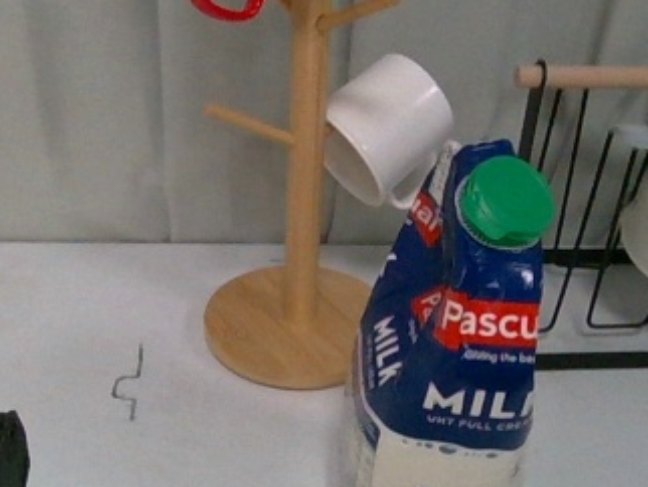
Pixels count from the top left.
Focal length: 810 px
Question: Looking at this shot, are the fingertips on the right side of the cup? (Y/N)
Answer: N

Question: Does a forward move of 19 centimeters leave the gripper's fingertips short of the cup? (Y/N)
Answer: Y

